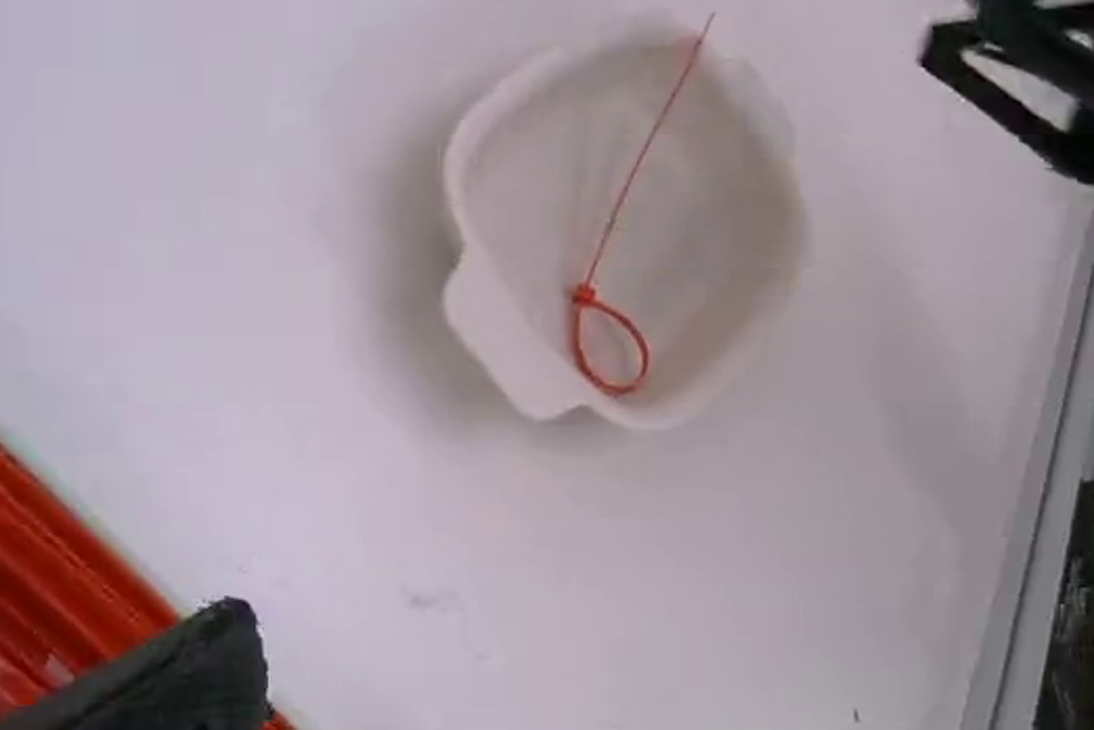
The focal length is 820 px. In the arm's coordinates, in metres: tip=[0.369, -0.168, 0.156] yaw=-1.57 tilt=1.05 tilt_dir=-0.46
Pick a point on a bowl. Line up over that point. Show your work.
Bowl: at (476, 305)
Spot straight below the gripper: (254, 686)
Offset right in the image: about 0.036 m
Offset up in the image: about 0.113 m
Image right, in the arm's axes = (cos(yaw), sin(yaw)) = (cos(-1.57), sin(-1.57)) = (0.001, -1.000)
Image up, in the arm's axes = (-sin(yaw), cos(yaw)) = (1.000, 0.001)
Move = offset right * image right + offset up * image up = 0.036 * (0.001, -1.000) + 0.113 * (1.000, 0.001) = (0.113, -0.036) m
Target = tip + move = (0.369, -0.168) + (0.113, -0.036) = (0.482, -0.204) m
Distance to move = sqrt(0.113^2 + (-0.036)^2) = 0.119 m
Lined up before moving (within 0.02 m)? 0.119 >= 0.02, so no
